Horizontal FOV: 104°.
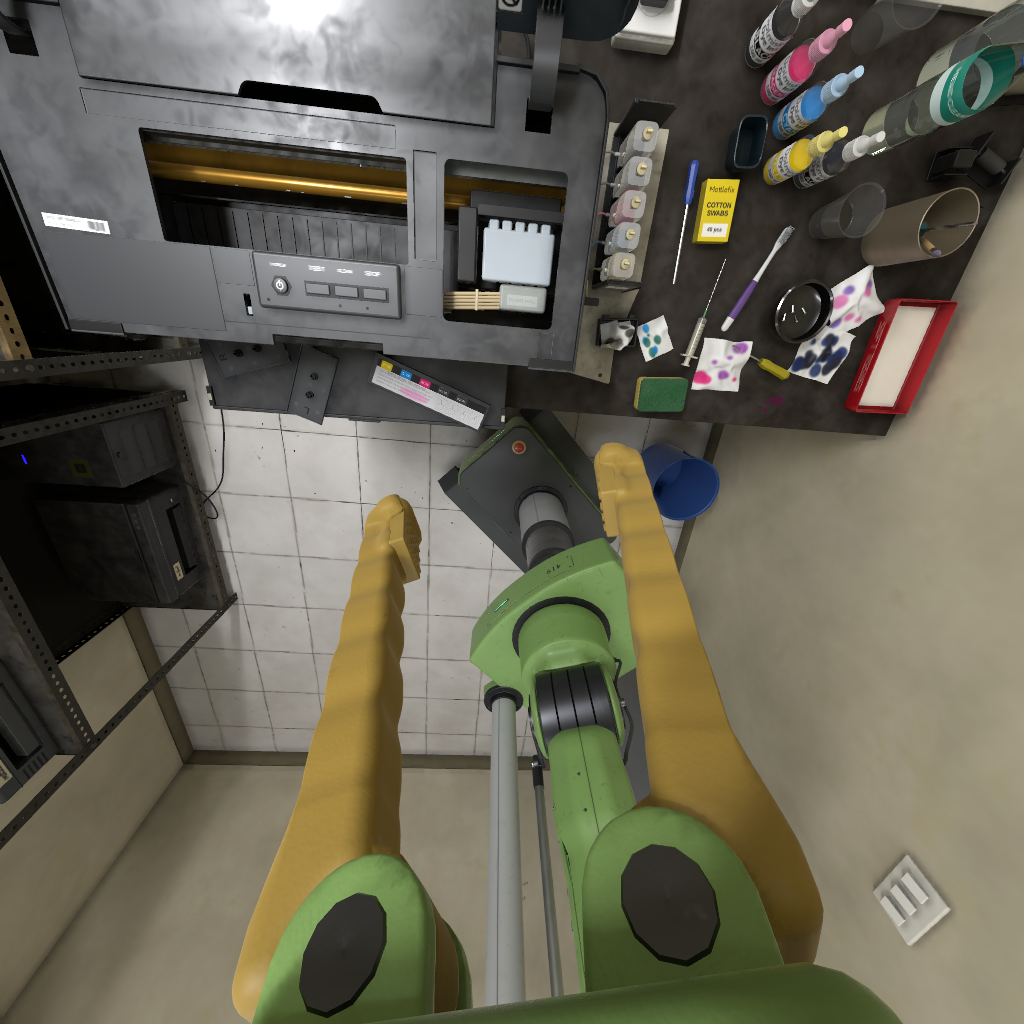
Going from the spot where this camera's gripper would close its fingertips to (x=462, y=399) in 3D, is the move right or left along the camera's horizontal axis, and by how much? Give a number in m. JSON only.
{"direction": "left", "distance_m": 0.090}

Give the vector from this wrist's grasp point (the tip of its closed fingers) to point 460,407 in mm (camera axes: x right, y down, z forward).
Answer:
(-95, -193, 590)

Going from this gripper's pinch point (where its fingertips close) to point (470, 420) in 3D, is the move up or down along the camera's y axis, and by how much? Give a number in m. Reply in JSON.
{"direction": "up", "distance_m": 0.170}

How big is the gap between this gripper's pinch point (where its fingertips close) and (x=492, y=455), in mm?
1223

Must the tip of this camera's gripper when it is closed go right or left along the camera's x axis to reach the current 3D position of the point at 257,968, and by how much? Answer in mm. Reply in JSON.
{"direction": "left", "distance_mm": 26}

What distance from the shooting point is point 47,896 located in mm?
1546

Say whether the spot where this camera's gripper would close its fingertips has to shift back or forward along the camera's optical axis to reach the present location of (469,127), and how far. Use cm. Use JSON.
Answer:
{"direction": "forward", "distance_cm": 31.6}

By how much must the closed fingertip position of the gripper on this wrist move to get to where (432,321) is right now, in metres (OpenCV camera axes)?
(-0.112, -0.268, 0.404)

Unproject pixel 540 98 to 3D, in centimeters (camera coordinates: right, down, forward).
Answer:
(3.3, -47.7, 46.2)

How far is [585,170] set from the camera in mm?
511

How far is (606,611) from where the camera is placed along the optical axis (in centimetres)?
80.8

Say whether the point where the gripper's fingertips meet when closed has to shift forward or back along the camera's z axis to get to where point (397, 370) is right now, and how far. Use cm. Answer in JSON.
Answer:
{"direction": "forward", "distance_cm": 55.8}

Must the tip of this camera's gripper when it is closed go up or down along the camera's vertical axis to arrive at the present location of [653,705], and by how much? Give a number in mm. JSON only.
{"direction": "down", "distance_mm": 37}

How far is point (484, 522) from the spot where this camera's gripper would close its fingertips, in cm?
141.3

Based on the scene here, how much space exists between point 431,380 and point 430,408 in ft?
0.168

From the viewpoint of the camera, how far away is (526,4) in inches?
16.08

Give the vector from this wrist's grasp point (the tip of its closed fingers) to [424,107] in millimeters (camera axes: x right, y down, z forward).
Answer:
(-100, -471, 300)

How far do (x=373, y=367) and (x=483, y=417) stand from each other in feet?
0.713

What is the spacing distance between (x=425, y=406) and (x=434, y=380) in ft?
0.169

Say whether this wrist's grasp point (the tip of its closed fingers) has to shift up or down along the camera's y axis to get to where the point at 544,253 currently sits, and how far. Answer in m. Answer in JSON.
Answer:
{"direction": "up", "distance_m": 0.360}
